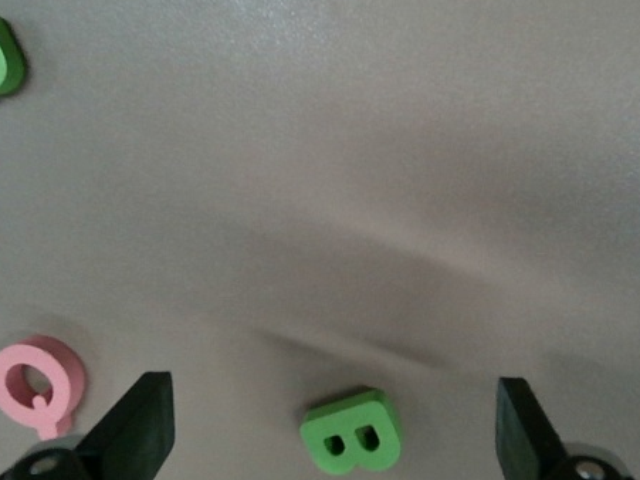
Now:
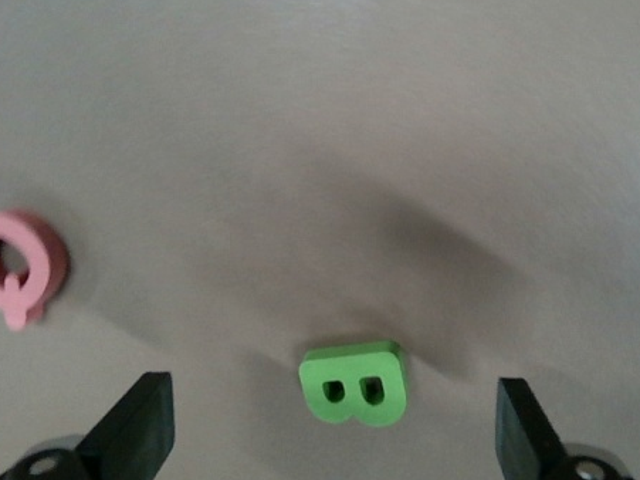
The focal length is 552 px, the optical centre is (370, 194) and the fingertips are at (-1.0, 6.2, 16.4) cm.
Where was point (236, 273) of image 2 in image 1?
[232, 355]
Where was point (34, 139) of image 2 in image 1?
[39, 274]
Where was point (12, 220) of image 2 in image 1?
[31, 347]
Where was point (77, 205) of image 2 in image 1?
[85, 322]
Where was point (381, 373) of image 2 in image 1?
[372, 422]
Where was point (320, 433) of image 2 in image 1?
out of view
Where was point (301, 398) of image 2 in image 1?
[307, 458]
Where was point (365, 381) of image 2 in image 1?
[360, 431]
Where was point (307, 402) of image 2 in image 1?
[313, 460]
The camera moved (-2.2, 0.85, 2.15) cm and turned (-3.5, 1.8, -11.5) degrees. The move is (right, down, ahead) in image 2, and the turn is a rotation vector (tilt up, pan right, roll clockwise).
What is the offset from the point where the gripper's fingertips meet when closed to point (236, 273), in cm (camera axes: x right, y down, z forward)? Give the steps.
In image 1: (232, 355)
Lens distortion: small
Corrected for the turn = (232, 355) rotated by (3.5, -1.8, 11.5) degrees = (190, 288)
Shift in x = 190 − 236 = -46 px
Pixels from centre = 190 − 370 = -180 px
Depth = (focal length × move right − pixels from centre × move ahead) / shift = (552 × (-2.2) − (-180) × 2.15) / (-46) = (-1214.4 − (-387)) / (-46) = -827.4 / (-46) = 18.0 cm
Right of the camera = (x − centre x) × depth / focal length = (236 − 370) × 18.0 / 552 = -4.4 cm
Down from the camera = (y − centre y) × depth / focal length = (273 − 194) × 18.0 / 552 = 2.6 cm
From the fingertips = (right, down, depth) − fingertips = (-4.4, 2.6, 18.0) − (-1.0, 6.2, 16.4) = (-3.4, -3.6, 1.6) cm
Between the fingers? no
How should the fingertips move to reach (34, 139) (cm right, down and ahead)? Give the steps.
In image 1: (39, 274)
Lens distortion: small
Corrected for the turn = (39, 274) rotated by (3.5, -1.8, 11.5) degrees = (10, 171)
Shift in y = 171 − 139 = 32 px
Pixels from centre = 171 − 194 = -23 px
Depth = (focal length × move down − pixels from centre × move ahead) / shift = (552 × 0.85 − (-23) × 2.15) / 32 = (469.2 − (-49.45)) / 32 = 518.65 / 32 = 16.2 cm
Right of the camera = (x − centre x) × depth / focal length = (34 − 370) × 16.2 / 552 = -9.9 cm
Down from the camera = (y − centre y) × depth / focal length = (139 − 194) × 16.2 / 552 = -1.6 cm
From the fingertips = (right, down, depth) − fingertips = (-9.9, -1.6, 16.2) − (-1.0, 6.2, 16.4) = (-8.9, -7.8, -0.2) cm
Between the fingers? no
